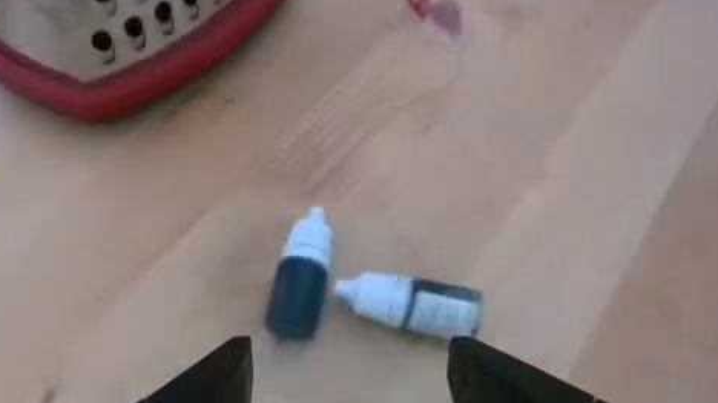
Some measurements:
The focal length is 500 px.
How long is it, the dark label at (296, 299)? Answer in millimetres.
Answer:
27
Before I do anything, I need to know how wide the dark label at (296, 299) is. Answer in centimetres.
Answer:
1.7
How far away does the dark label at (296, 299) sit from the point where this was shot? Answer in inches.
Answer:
6.5
